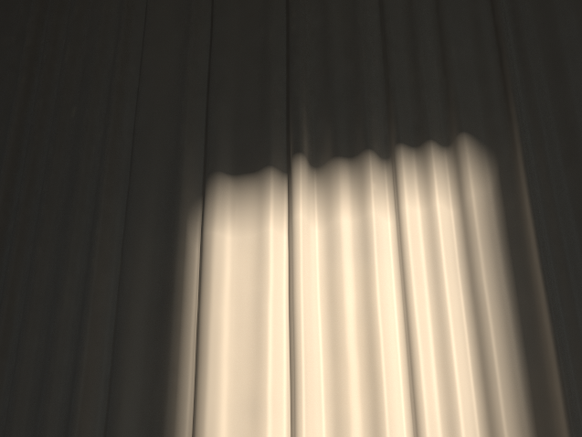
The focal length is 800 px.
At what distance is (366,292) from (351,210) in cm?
58

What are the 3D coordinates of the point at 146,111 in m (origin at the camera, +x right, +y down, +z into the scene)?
(-1.00, -0.74, 5.74)

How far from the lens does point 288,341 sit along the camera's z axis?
4.60 m

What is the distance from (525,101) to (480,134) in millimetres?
357

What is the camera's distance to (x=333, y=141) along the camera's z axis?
5190 mm

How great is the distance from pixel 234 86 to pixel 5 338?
2262mm

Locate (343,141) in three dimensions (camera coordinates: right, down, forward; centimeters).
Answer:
(34, -48, 519)

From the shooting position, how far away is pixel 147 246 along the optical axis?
516 centimetres

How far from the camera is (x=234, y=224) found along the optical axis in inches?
200

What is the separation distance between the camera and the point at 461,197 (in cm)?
473

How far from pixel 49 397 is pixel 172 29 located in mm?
2874

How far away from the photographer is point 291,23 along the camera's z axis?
576 centimetres

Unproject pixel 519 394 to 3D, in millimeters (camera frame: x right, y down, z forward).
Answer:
(1181, 905, 4047)

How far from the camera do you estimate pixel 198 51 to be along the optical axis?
19.5 feet

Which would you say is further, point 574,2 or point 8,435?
point 574,2

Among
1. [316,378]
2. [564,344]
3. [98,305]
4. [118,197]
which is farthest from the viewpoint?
[118,197]

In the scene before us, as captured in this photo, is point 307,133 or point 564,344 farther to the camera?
point 307,133

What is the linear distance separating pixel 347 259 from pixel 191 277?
39.5 inches

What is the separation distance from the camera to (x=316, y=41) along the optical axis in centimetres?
573

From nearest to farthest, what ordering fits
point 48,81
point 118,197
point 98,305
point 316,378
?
point 316,378
point 98,305
point 118,197
point 48,81

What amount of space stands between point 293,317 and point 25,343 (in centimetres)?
175

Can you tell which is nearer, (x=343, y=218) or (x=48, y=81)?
(x=343, y=218)

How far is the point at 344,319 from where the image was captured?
451cm
